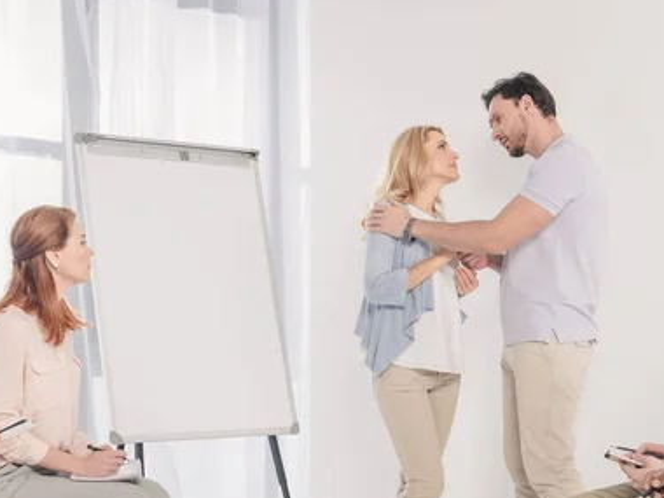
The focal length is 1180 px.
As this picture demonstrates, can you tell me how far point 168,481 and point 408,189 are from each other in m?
1.58

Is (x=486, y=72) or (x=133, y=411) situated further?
(x=486, y=72)

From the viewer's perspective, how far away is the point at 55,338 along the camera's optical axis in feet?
9.95

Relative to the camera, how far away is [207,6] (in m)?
4.81

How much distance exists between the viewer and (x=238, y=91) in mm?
4889

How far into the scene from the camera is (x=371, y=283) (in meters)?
3.68

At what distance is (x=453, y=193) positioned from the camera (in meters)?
4.37

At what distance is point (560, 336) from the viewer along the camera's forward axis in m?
3.43

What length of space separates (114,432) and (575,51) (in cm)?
204

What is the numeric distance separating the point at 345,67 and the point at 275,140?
45 centimetres

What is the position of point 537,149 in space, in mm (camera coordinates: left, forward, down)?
(-627, 3595, -304)

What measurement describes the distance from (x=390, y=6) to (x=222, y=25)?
71 centimetres

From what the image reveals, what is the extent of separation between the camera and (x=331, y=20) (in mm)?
4830

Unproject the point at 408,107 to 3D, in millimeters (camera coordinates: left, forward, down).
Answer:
(-293, 4549, -544)

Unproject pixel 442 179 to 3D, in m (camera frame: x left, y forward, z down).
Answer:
(-0.36, 3.79, -0.22)

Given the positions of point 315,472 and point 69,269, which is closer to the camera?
point 69,269

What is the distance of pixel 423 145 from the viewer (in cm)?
373

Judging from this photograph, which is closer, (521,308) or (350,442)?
(521,308)

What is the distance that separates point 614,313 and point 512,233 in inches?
29.3

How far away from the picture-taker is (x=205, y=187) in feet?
11.9

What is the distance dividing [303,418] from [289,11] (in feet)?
5.61
